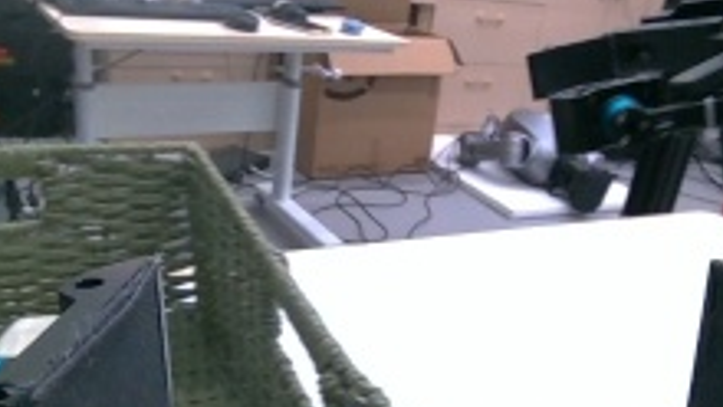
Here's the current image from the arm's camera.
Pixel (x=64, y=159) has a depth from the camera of 41 centimeters.
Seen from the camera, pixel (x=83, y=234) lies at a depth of 43 centimeters.
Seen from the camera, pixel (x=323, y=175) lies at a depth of 270 centimeters.
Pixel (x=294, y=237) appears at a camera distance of 215 centimeters.
